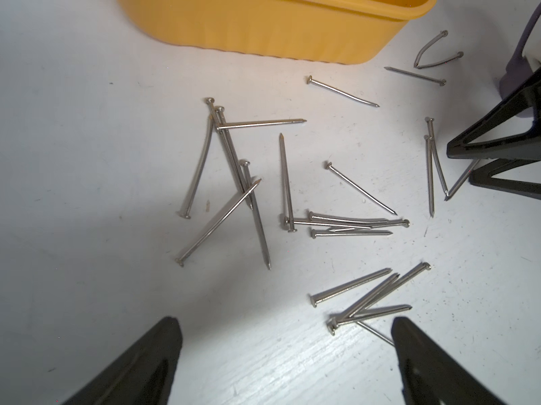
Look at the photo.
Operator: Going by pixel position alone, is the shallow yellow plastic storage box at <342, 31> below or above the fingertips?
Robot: above
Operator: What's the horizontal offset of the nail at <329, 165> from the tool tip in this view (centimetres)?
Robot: 3.3 to the right
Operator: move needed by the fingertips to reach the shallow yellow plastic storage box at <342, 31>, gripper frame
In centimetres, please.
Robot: 4.0 to the right, 11.6 up, 14.2 forward
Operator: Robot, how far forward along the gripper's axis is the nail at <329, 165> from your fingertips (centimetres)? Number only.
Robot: 11.6
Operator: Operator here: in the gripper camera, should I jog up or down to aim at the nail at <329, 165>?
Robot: up
